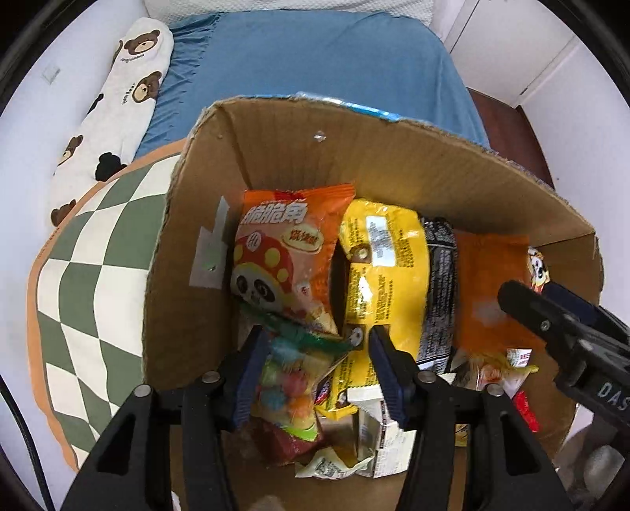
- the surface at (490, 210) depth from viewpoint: 14.3 cm
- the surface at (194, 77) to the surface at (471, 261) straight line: 97.6 cm
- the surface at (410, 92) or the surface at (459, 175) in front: The surface at (459, 175)
